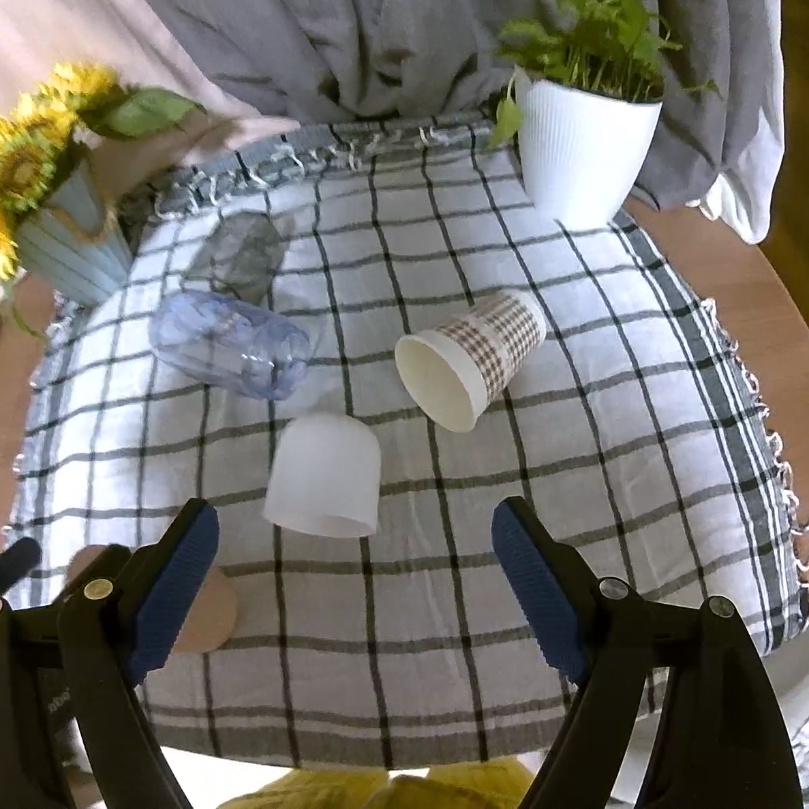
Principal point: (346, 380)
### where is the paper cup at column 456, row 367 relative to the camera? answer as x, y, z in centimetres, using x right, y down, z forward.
(5.8, -1.3, 23.3)

